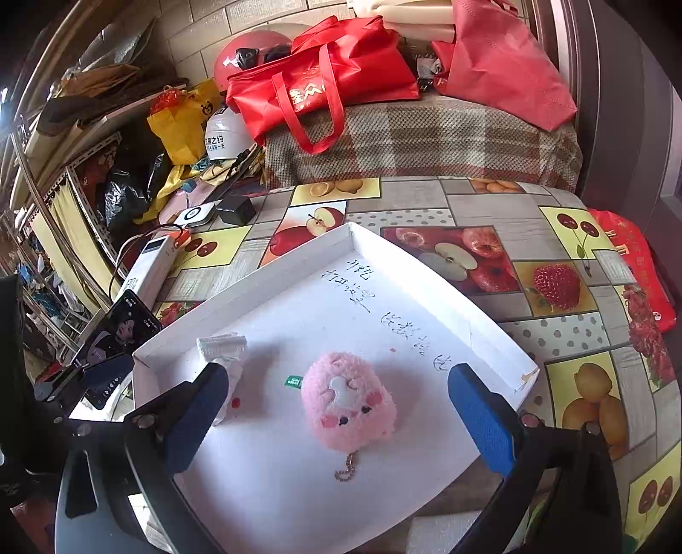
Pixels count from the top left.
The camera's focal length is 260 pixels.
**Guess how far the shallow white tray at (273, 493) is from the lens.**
15.4 centimetres.

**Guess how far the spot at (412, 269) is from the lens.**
24.1 centimetres.

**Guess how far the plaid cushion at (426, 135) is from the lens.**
43.8 centimetres.

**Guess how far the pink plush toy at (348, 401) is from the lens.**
16.1 centimetres.

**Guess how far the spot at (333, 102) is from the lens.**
38.8 centimetres.

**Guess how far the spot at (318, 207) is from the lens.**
41.4 centimetres.

